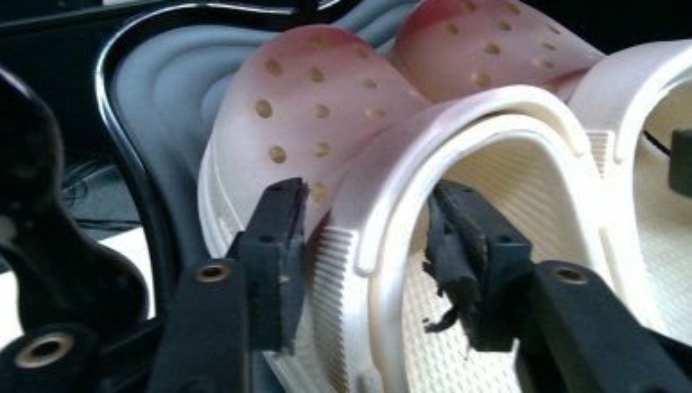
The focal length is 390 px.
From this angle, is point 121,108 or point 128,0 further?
point 128,0

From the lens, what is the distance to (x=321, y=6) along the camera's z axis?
10.60 inches

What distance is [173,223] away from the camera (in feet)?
0.615

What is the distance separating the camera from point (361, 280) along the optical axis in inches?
3.32

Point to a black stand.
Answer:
(8, 183)

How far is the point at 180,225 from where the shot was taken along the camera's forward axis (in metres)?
0.188

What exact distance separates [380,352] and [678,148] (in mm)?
129

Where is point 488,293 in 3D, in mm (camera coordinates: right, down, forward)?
(27, 19, 75)

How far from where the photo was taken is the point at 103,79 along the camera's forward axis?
0.212m

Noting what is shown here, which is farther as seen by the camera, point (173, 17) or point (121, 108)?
point (173, 17)

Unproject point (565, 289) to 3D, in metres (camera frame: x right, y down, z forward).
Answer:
(0.037, 0.016, 0.066)

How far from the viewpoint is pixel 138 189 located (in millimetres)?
193

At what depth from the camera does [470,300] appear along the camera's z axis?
7.7 cm

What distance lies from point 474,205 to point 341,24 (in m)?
0.226

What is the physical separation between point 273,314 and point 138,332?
0.078 feet

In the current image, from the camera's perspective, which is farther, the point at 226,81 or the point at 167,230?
the point at 226,81

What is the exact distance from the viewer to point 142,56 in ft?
0.749

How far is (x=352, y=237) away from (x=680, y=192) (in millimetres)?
130
